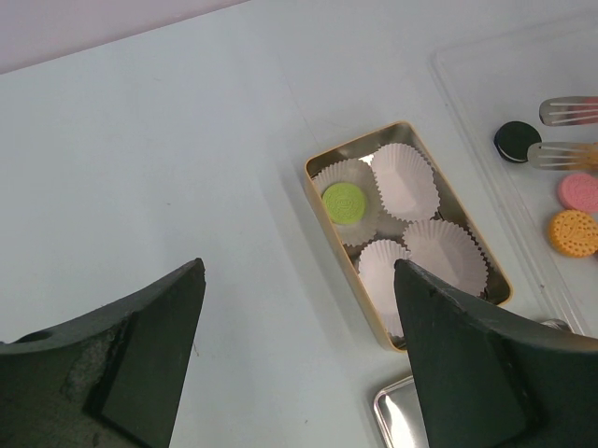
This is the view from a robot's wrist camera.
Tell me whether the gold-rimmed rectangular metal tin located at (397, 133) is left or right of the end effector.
Right, judging by the image.
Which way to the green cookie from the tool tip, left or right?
Right!
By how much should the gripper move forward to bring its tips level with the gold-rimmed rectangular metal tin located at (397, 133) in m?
Approx. 0.221m.
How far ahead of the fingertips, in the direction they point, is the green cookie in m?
0.175m from the fingertips.
